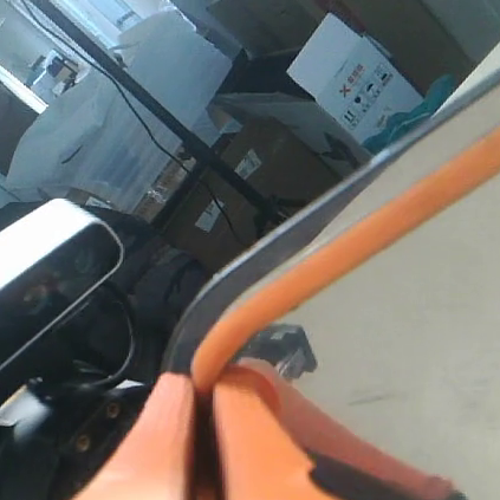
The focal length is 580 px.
max dimension of the box at pixel 341,67 - 0.31 metres
the box at pixel 341,67 width, estimated - 0.21 metres
